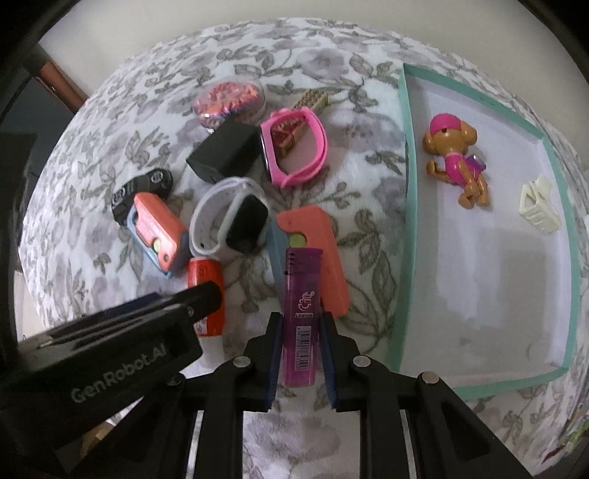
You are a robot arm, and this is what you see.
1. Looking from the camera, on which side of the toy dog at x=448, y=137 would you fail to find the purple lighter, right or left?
right
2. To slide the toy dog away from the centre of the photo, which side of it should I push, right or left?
left
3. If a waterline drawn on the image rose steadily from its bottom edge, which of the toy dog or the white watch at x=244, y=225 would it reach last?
the toy dog
